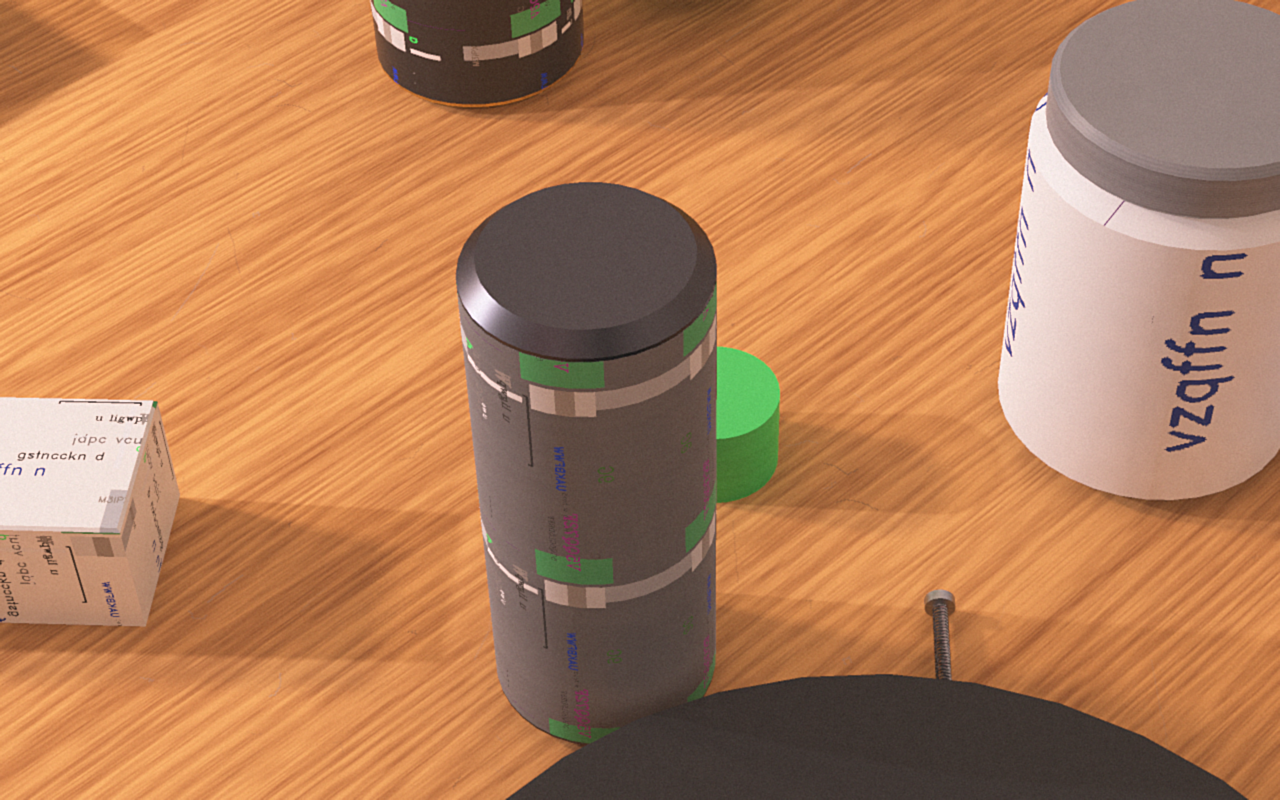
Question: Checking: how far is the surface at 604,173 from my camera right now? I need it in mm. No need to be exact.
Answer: 689 millimetres

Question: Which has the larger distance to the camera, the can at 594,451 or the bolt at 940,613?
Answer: the bolt

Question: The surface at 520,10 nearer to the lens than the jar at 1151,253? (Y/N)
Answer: N

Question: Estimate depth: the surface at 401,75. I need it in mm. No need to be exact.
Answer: 709 millimetres

